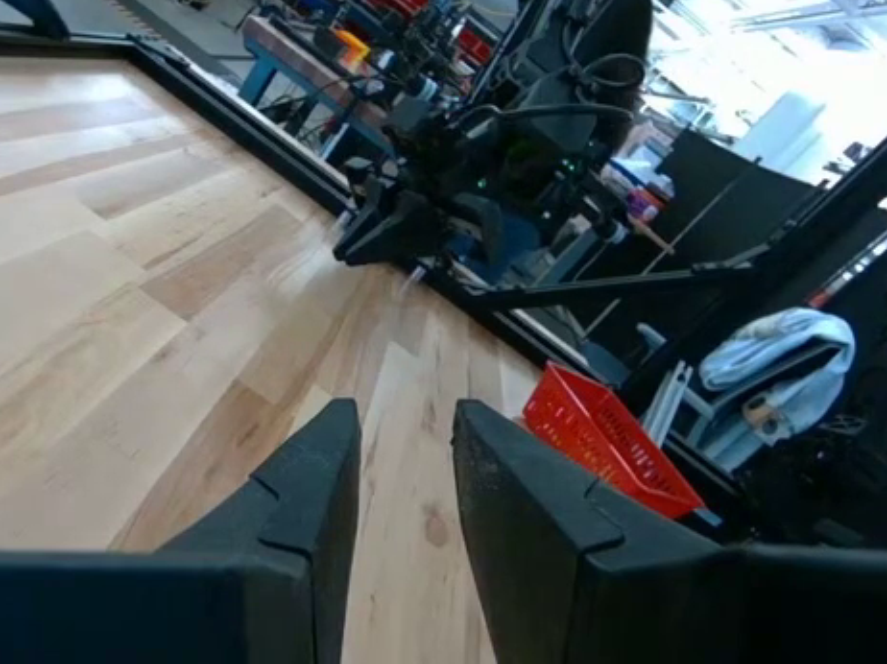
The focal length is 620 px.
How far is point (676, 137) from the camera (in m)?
3.890
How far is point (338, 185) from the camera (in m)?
0.768
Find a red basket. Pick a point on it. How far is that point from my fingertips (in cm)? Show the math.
Where the fingertips would meet: at (413, 433), depth ≈ 11.0 cm
Red basket: at (575, 413), depth ≈ 55.9 cm
Ahead = object depth - fingertip depth = 55.9 - 11.0 = 44.9 cm
Right of the fingertips ≈ 18.7 cm
Down from the fingertips ≈ 6.1 cm
Straight-line distance = √(ahead² + right² + down²) = √(44.9² + 18.7² + 6.1²) = 49.0 cm
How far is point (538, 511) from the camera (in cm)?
6.7
